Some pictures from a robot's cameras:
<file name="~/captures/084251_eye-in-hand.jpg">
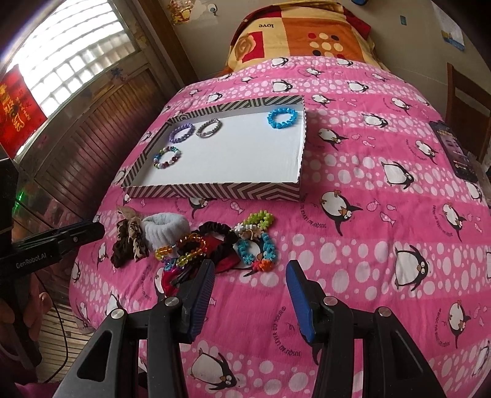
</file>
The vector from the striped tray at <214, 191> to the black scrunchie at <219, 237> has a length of 6 centimetres.
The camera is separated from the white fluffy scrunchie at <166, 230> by 20 centimetres.
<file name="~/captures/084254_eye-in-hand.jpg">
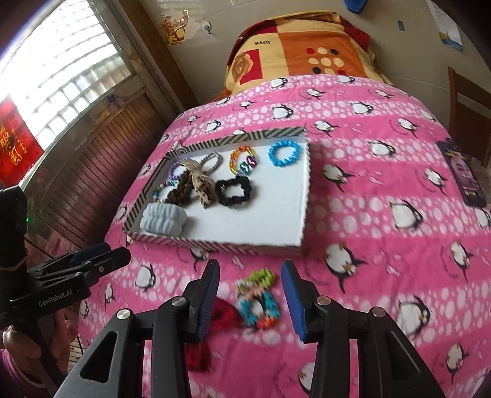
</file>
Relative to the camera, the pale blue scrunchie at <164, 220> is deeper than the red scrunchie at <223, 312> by 8 centimetres.
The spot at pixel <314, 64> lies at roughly 41 centimetres from the camera.
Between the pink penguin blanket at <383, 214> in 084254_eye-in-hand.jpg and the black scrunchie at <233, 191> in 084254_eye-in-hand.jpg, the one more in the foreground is the pink penguin blanket.
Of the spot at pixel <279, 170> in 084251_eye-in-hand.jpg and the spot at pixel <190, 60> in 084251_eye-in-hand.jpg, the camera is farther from the spot at pixel <190, 60> in 084251_eye-in-hand.jpg.
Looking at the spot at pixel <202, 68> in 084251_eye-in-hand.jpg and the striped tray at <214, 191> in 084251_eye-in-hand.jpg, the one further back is the spot at pixel <202, 68> in 084251_eye-in-hand.jpg.
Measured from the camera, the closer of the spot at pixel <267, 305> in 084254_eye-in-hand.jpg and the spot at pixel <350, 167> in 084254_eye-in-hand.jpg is the spot at pixel <267, 305> in 084254_eye-in-hand.jpg.
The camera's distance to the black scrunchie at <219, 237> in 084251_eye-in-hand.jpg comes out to 23 centimetres.
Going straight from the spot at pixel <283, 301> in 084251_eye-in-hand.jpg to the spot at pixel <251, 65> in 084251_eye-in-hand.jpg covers 65 centimetres.
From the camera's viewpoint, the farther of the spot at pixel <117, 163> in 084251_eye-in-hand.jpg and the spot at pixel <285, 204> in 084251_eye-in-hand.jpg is the spot at pixel <117, 163> in 084251_eye-in-hand.jpg.
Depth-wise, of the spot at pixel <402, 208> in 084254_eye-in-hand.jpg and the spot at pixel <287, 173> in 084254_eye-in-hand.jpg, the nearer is the spot at pixel <402, 208> in 084254_eye-in-hand.jpg.
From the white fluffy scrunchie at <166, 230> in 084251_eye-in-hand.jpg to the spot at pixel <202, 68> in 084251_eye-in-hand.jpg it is 94 centimetres.
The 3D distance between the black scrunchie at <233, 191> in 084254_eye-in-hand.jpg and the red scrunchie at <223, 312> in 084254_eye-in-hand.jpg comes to 19 centimetres.
